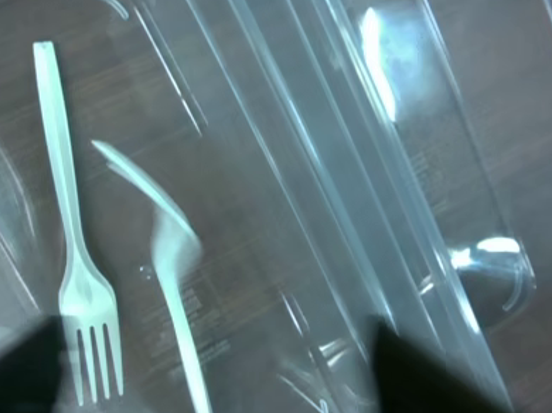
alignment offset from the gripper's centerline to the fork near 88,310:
3 inches to the left; 4 inches down.
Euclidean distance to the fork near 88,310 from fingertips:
6 inches.
